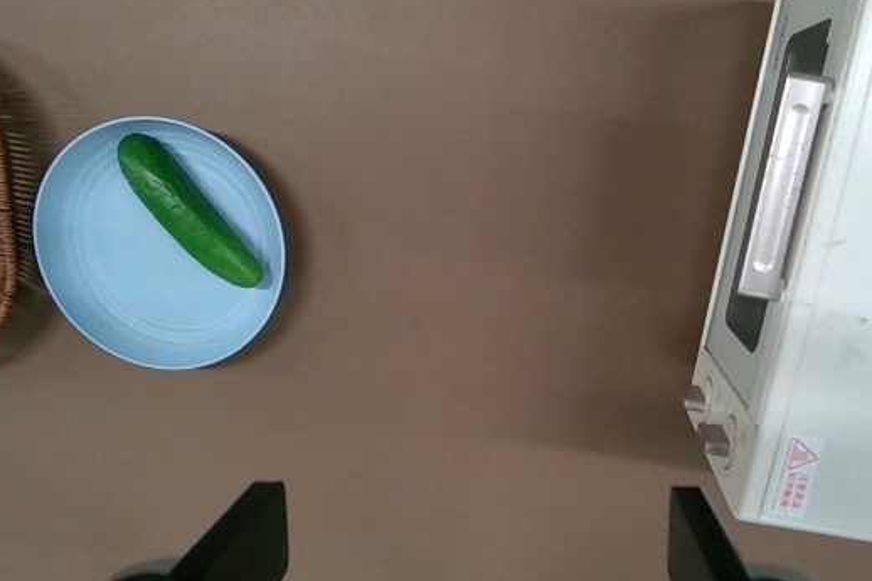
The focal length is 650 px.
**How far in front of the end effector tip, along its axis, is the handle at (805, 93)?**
About 9.1 inches along the axis.

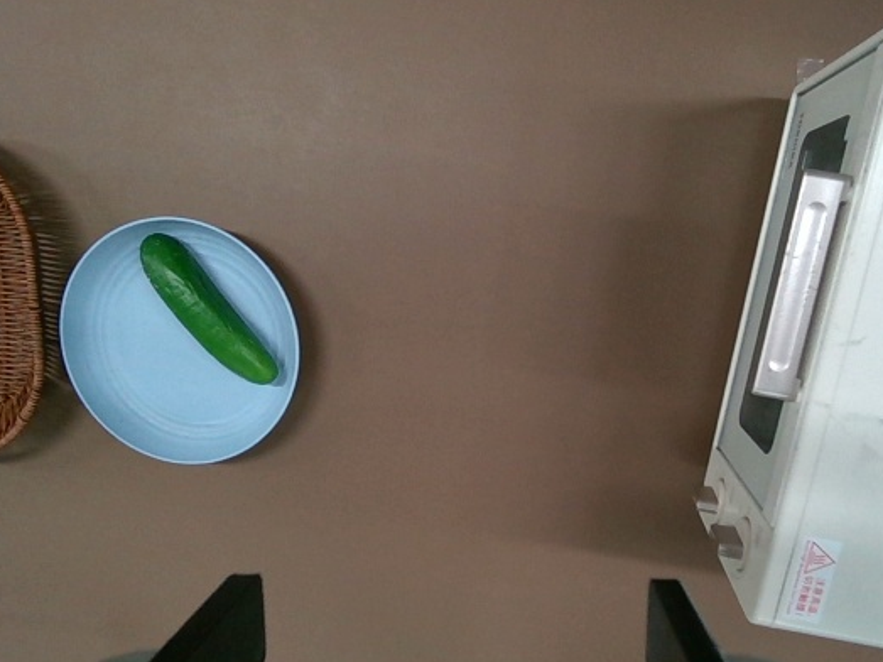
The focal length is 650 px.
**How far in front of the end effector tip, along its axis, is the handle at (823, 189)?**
About 9.0 inches along the axis.

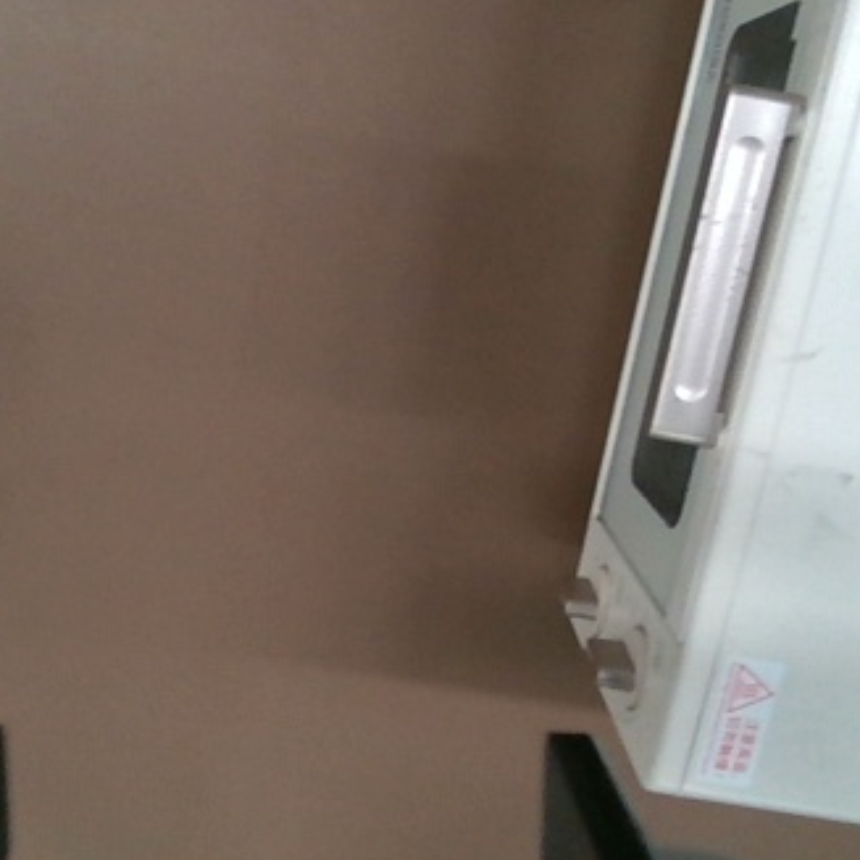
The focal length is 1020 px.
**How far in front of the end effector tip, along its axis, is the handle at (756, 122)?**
About 9.0 inches along the axis.

